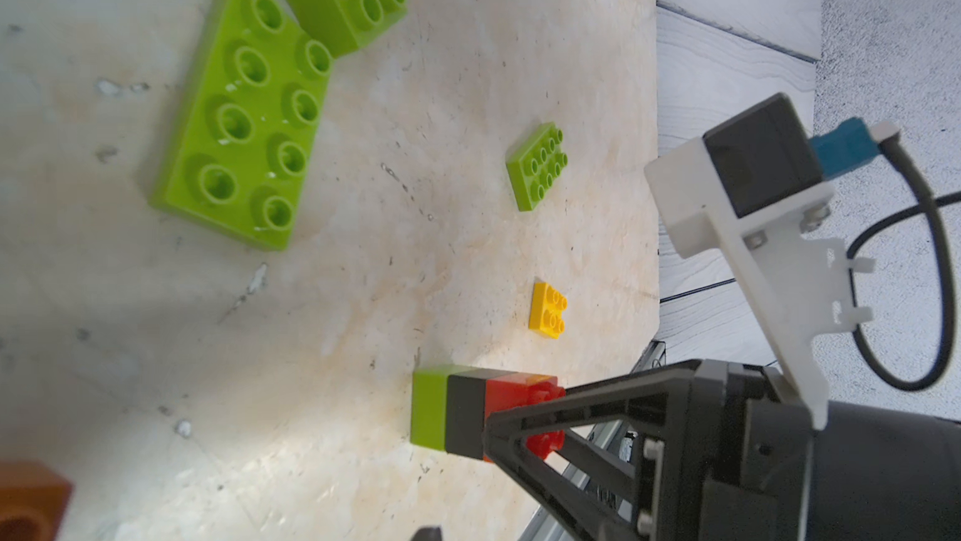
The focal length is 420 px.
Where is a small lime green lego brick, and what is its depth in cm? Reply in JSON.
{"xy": [537, 162], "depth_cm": 26.6}
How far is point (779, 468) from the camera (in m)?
0.095
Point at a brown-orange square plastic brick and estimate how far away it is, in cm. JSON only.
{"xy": [19, 494], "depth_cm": 7.4}
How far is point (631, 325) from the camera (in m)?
0.554
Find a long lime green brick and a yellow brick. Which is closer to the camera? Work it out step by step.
Long lime green brick: pixel (232, 175), depth ≈ 10.7 cm
Yellow brick: pixel (550, 303), depth ≈ 29.3 cm
Depths: 10.7 < 29.3
Answer: long lime green brick
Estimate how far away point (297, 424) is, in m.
0.139
